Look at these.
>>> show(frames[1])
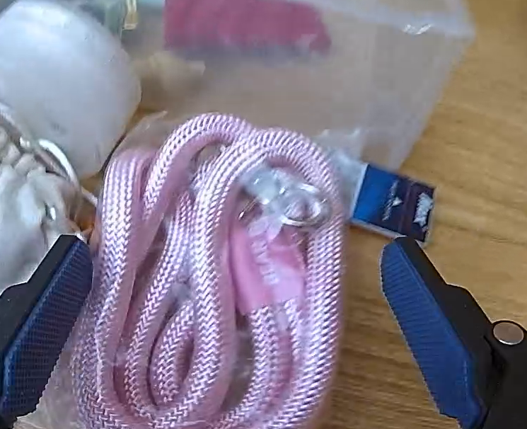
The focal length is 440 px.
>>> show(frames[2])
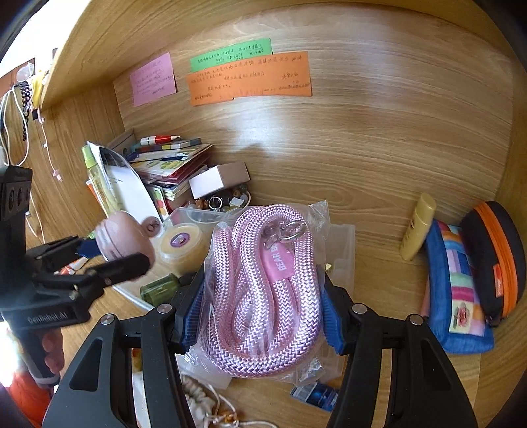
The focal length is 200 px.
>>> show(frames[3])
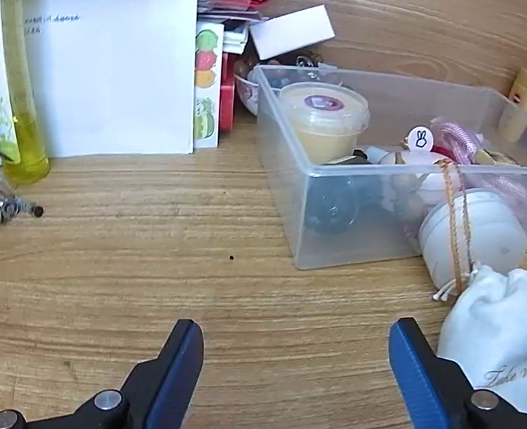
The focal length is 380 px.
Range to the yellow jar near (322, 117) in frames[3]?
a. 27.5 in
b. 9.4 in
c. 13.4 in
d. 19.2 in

b.

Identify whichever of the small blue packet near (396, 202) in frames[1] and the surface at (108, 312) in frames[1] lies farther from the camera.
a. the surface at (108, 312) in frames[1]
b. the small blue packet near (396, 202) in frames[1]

b.

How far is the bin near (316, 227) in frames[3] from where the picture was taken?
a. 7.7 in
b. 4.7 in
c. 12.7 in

a.

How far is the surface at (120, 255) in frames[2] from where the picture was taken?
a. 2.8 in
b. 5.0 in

b.

